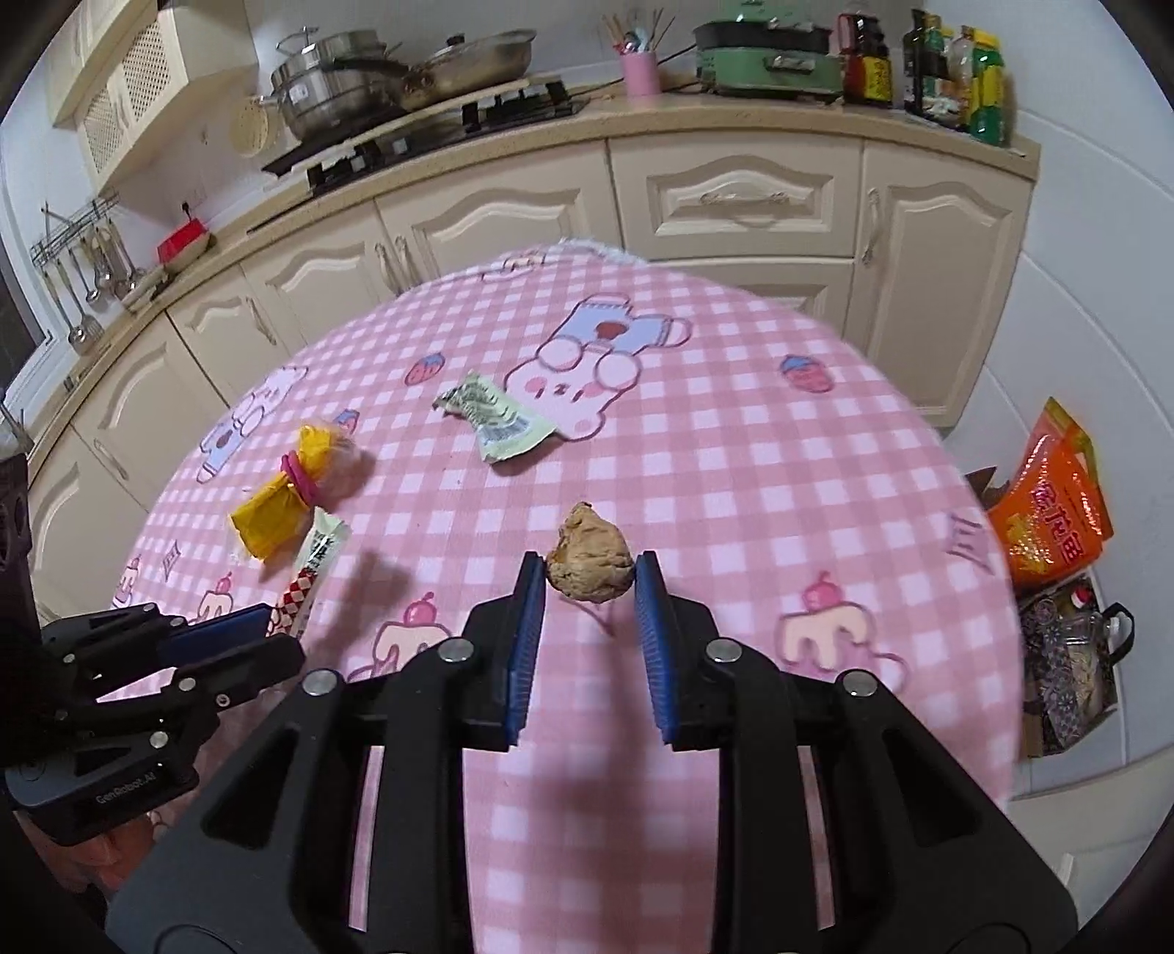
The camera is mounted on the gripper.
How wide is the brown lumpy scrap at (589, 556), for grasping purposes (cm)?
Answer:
That'd be about 2.5 cm.
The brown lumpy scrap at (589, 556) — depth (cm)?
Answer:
Roughly 12.1 cm.
